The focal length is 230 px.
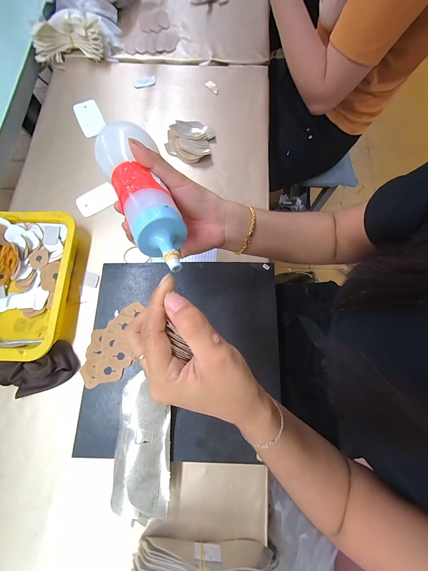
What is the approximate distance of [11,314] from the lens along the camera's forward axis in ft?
1.309

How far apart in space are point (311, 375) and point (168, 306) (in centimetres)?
32.4

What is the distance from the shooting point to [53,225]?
41.4 cm

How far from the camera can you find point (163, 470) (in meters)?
0.317

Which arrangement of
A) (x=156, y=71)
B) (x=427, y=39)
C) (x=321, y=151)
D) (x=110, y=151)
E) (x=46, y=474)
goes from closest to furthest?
(x=110, y=151) < (x=46, y=474) < (x=427, y=39) < (x=156, y=71) < (x=321, y=151)

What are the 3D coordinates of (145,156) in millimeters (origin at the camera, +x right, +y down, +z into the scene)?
(-66, -122, 215)

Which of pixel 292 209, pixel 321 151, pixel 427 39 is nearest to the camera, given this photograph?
pixel 427 39

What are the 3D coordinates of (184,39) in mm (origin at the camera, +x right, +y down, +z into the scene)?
(-75, -618, 566)

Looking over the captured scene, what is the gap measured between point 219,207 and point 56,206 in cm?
40.1

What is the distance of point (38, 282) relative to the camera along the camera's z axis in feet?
1.325

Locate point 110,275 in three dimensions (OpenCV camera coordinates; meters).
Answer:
(-0.181, -0.018, 0.396)

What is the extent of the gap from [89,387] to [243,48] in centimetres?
81.6

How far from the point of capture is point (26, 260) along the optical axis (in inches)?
16.12

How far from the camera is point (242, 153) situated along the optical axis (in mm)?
493

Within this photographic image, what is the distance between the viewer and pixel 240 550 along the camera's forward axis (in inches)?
11.78

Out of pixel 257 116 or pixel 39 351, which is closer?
pixel 39 351

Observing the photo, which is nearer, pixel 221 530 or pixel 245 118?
pixel 221 530

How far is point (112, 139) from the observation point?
23.6 cm

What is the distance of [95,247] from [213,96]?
1.457 ft

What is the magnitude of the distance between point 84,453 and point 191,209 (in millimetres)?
376

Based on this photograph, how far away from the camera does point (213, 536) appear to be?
0.320m

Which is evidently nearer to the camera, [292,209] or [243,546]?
[243,546]

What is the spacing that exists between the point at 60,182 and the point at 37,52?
33.1 cm
